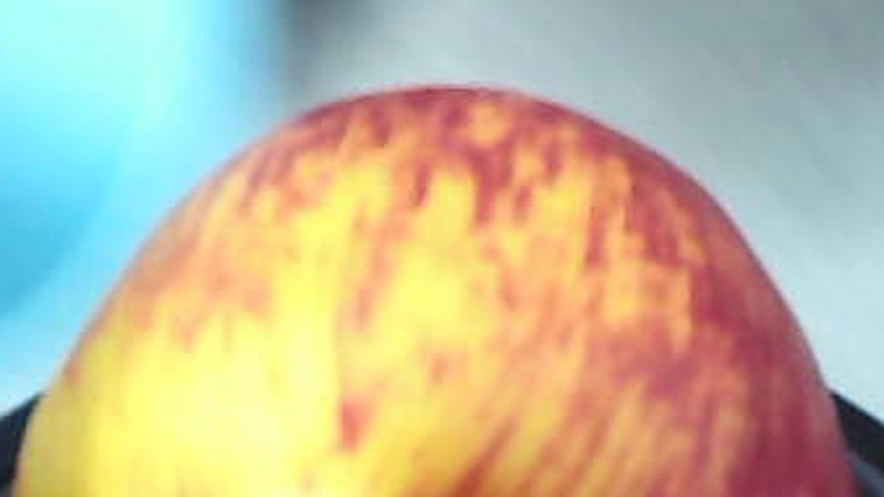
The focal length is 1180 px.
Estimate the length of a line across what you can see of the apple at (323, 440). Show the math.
Real size: about 6.3 cm
Edge pixels: (24, 440), (840, 440)
Size in pixels = 840 - 24 = 816 px
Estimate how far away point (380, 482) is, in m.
0.073
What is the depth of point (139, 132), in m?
0.218
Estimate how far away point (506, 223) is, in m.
0.082
